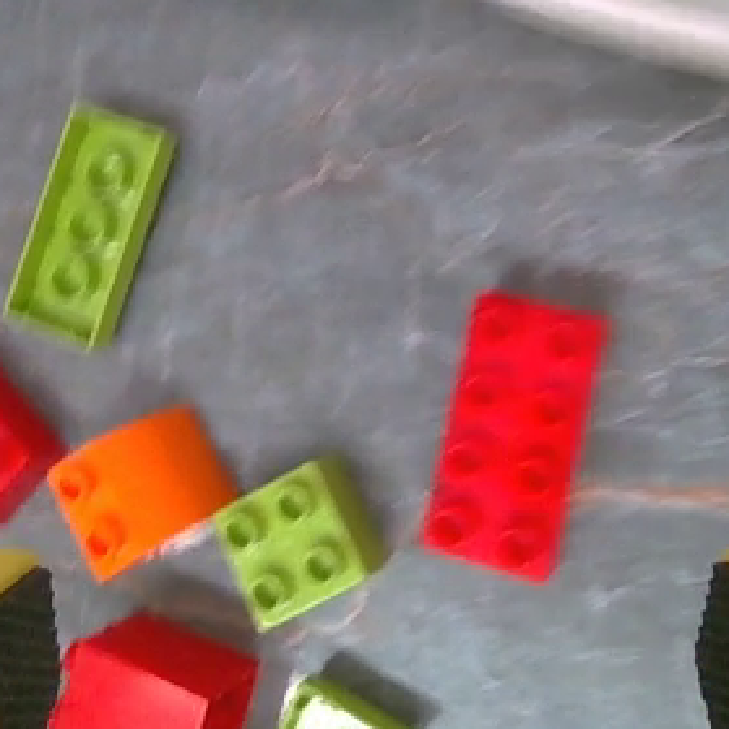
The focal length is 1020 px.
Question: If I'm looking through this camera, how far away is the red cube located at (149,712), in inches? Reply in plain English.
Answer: The range from the camera to the red cube located at (149,712) is 9.7 in.

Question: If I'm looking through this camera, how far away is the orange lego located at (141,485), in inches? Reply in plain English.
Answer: The range from the camera to the orange lego located at (141,485) is 10.3 in.

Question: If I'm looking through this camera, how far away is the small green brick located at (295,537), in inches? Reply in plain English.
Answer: The range from the camera to the small green brick located at (295,537) is 10.0 in.

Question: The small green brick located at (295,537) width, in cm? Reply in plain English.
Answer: To grasp the small green brick located at (295,537), the gripper must open about 3.7 cm.

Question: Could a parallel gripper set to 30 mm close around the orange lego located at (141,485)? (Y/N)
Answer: N.

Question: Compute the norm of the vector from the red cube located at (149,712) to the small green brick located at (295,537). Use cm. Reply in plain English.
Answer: The real-world distance between the red cube located at (149,712) and the small green brick located at (295,537) is approximately 5.4 cm.

